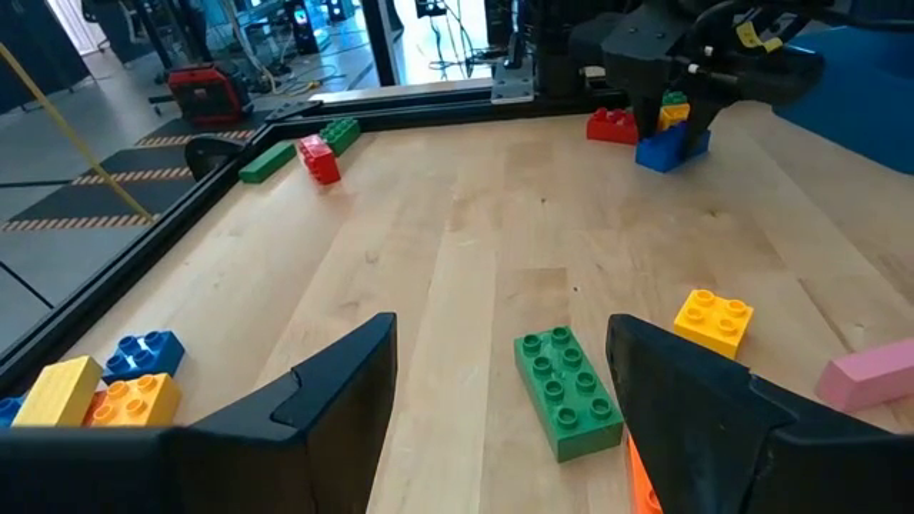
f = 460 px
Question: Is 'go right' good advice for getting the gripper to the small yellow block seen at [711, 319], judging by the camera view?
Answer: yes

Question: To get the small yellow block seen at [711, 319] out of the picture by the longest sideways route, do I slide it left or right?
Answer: left

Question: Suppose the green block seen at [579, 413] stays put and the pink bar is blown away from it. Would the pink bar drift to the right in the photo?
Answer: yes

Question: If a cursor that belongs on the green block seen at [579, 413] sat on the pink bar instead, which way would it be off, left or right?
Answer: right

